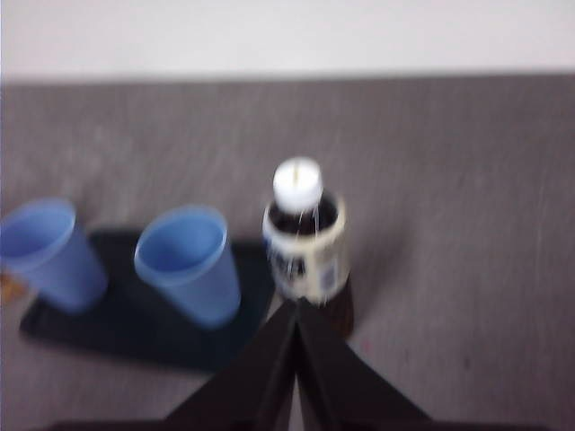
1. How far from the camera would you say the spot at pixel 12,118 is? Use m.
Maybe 0.765 meters.
2. Which object lies further away from the lens, the spot at pixel 489,372 or the spot at pixel 283,244?
The spot at pixel 489,372 is farther.
3. Using depth, how far is the spot at pixel 61,321 from the spot at pixel 489,372? Use m.
Around 0.435 meters.
4. From the camera, how far is the spot at pixel 153,296? Use m.
Looks like 0.453 meters.
